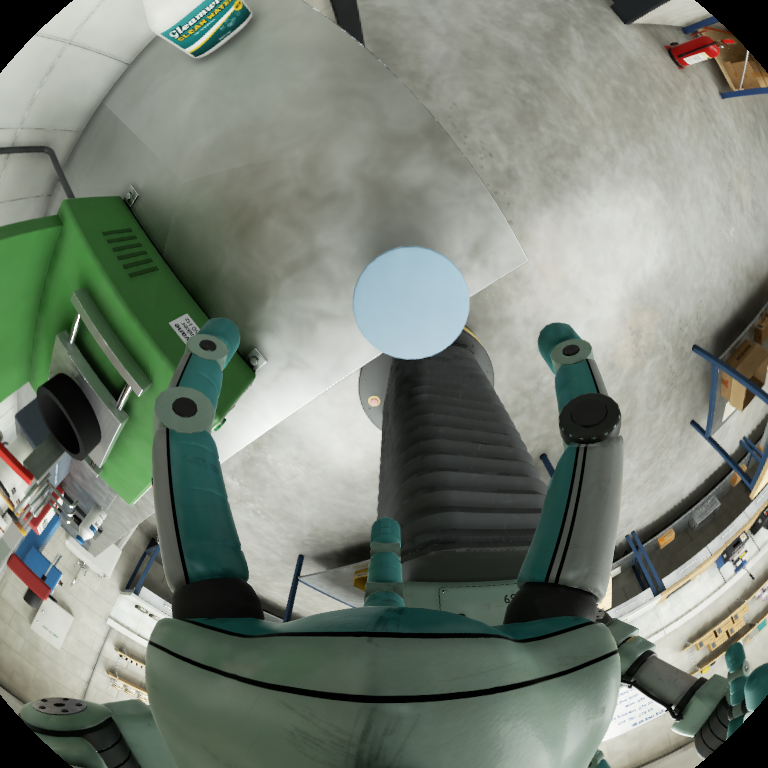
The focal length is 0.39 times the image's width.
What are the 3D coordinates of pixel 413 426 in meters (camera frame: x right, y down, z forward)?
(0.061, 0.088, 0.614)

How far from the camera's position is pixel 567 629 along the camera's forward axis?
0.091 ft

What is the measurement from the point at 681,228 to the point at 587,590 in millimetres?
2078

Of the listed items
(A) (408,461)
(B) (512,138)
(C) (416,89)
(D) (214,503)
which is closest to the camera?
(D) (214,503)

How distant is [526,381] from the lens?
4.586 ft

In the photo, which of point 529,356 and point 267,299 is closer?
point 267,299

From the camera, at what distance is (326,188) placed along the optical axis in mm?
289

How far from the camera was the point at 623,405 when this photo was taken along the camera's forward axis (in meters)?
1.45

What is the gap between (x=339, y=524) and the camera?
1.98 meters

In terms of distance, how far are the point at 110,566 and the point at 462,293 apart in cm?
351.1

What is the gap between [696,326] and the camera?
3.802ft

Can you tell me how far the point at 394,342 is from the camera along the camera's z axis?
10.76 inches

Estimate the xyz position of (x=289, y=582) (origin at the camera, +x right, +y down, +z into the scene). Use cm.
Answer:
(-101.6, 213.4, 259.8)

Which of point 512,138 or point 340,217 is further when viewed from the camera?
point 512,138

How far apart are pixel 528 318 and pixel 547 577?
4.608 feet

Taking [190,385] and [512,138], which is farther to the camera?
[512,138]

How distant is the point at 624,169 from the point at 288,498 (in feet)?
9.13

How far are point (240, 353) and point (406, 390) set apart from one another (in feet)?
1.52

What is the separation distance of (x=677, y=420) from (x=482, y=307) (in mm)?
1979

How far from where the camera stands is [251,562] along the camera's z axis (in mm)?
2435

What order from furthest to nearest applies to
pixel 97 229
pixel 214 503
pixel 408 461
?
pixel 408 461 > pixel 97 229 > pixel 214 503

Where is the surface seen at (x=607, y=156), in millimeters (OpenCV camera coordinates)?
(1054, -1073, 822)

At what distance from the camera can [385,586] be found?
0.379 ft
